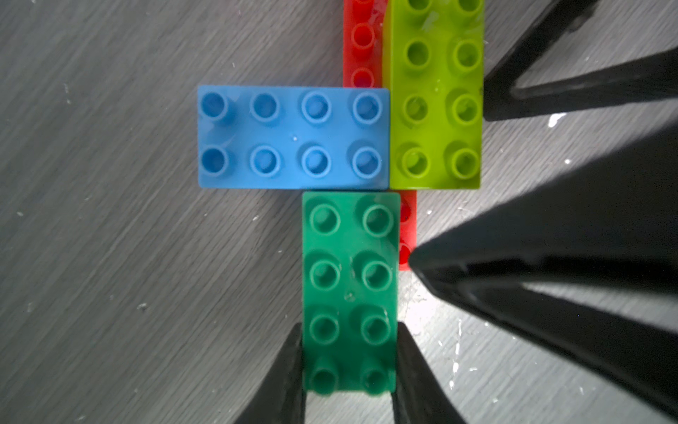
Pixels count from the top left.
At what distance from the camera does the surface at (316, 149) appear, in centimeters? 7.0 centimeters
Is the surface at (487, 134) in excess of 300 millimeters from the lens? no
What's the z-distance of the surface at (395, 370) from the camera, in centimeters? 7.7 centimeters
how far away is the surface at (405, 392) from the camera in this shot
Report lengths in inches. 2.7 inches
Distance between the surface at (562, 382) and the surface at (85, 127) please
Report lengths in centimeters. 26.6 centimeters
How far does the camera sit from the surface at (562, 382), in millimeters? 123 millimeters
